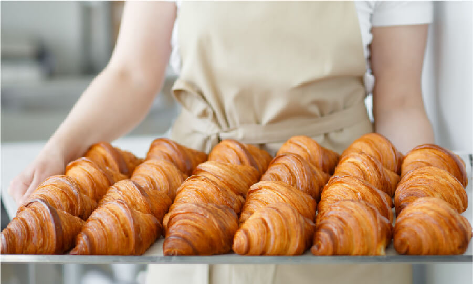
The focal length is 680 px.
Query: I'd like the distance from the camera to the golden brown croissant at (117, 230).
(A) 1319 mm
(B) 2081 mm
(C) 3284 mm
(D) 836 mm
Result: D
